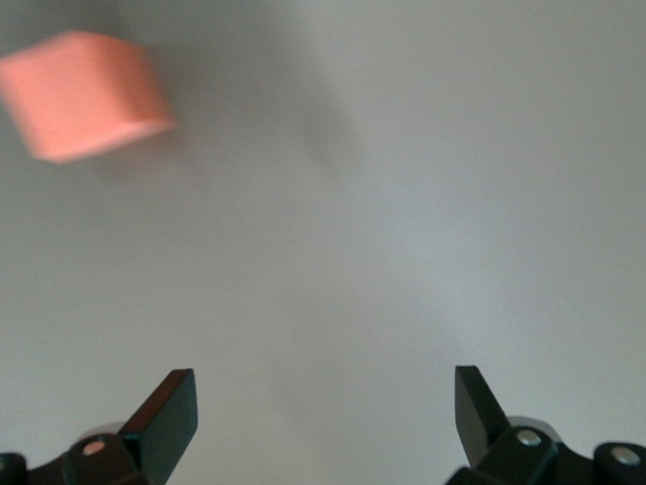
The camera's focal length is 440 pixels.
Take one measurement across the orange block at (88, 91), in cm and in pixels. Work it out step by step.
True span ≈ 11.0 cm
Endpoints: (14, 120), (150, 67)
Apparent span = √((150 - 14)² + (120 - 67)²) = 146 px
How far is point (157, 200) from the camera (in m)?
0.340
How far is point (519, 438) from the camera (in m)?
0.104
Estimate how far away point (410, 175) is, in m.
0.346
